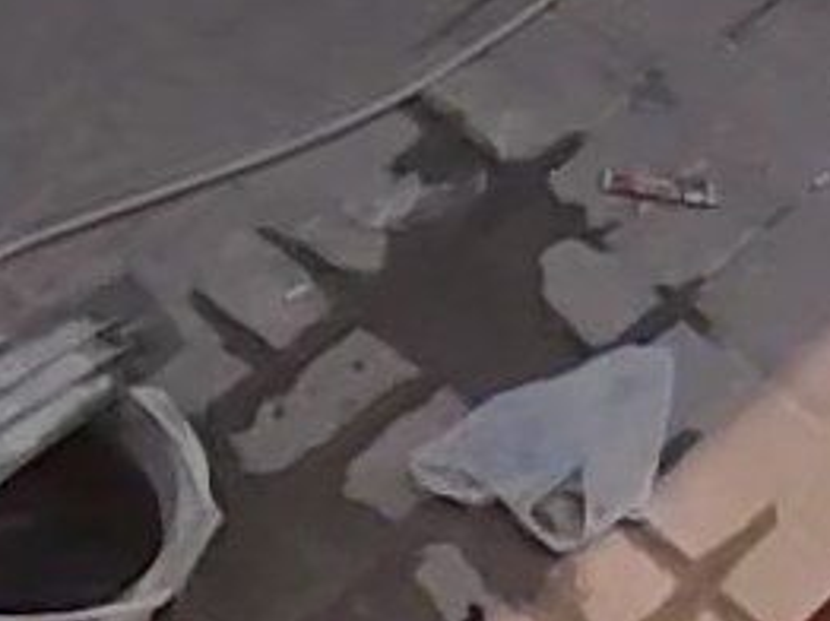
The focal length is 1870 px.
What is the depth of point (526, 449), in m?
1.643
